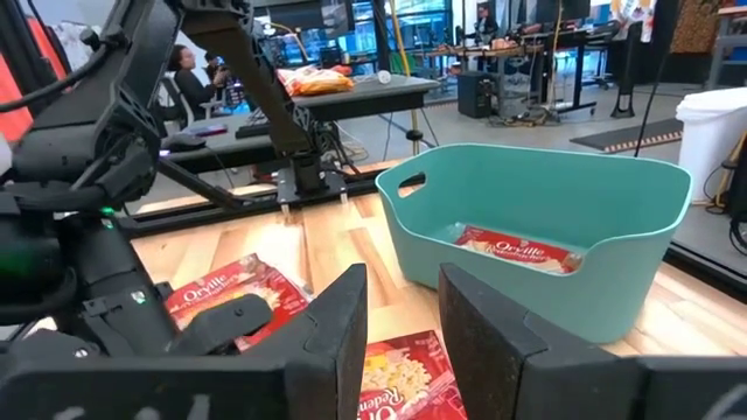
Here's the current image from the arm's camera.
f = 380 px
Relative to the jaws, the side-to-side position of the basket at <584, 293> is 15 centimeters to the right.
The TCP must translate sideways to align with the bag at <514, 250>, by 15 centimeters to the right.
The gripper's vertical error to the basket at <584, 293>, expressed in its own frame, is 10 centimeters down.
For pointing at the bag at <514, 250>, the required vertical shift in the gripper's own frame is down.
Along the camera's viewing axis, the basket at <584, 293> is 28 centimeters out.
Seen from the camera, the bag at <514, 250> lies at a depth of 43 centimeters.
